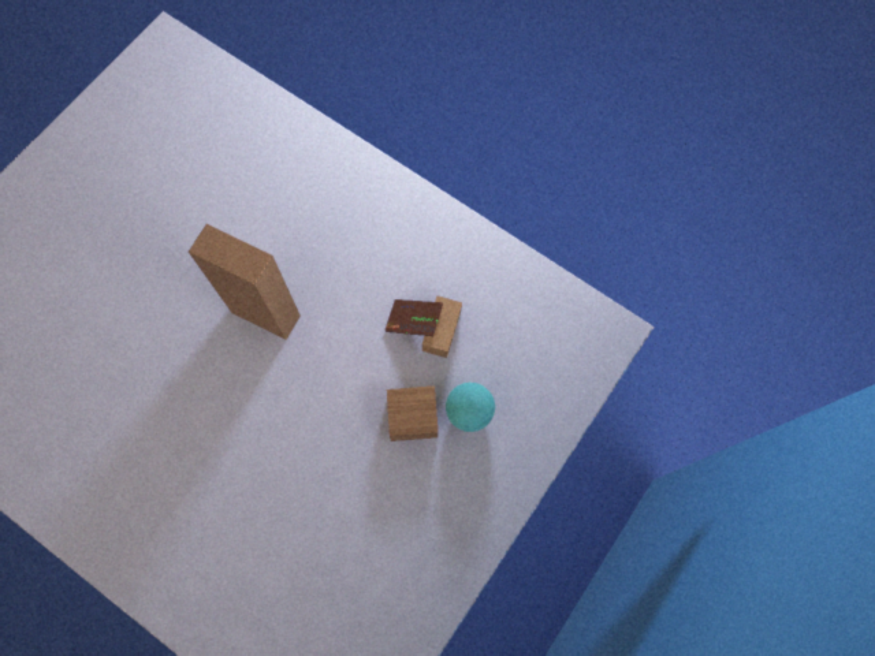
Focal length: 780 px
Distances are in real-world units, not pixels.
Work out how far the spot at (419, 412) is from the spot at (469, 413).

About 7 cm

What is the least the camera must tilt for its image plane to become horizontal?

About 18°

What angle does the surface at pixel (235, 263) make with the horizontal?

About 0°

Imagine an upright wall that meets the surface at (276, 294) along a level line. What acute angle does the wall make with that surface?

About 0°

